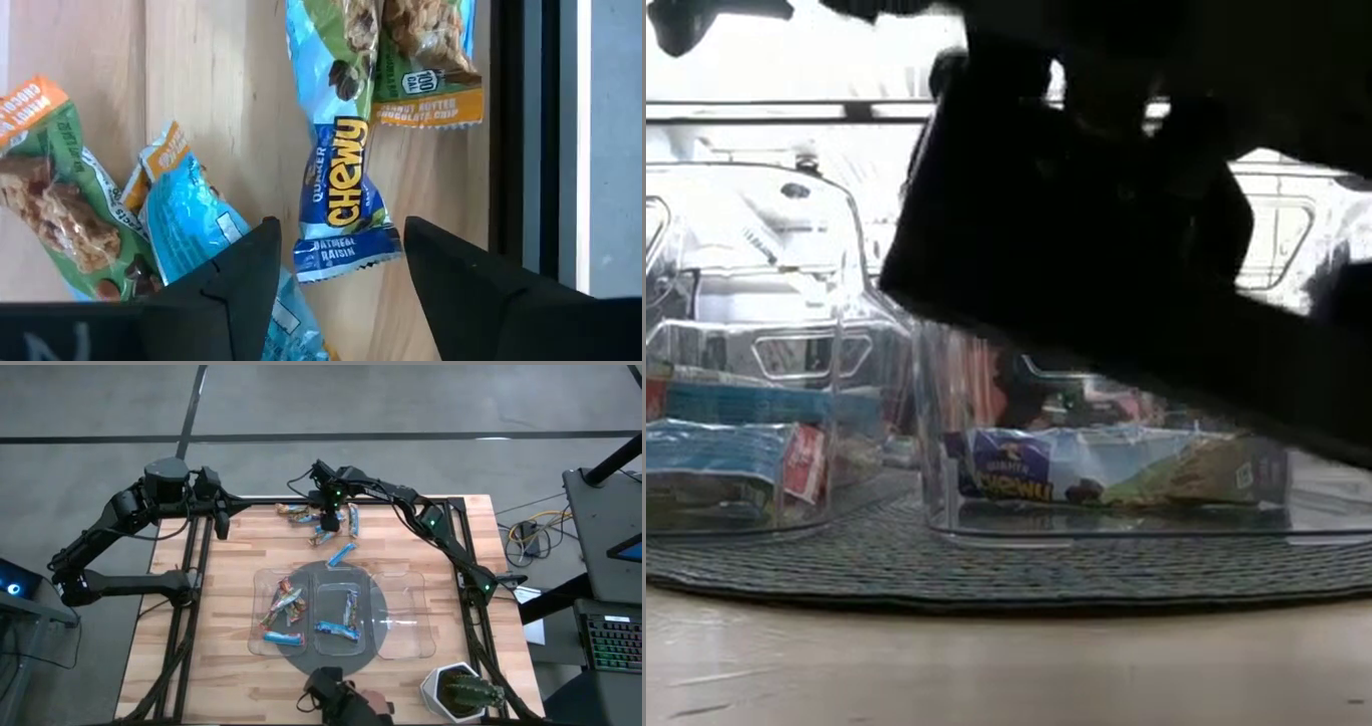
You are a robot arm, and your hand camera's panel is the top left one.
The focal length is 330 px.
[request] Up-down offset from the TCP line to the light blue bar seen at (191, 231), per the wrist camera, in mm? A rough figure will do. Reply in plain English.
[reply] Nudge it 6 mm up.
[request] The light blue bar seen at (191, 231): left or right of the hand? Reply in plain English.
[reply] Left, as far as I can tell.
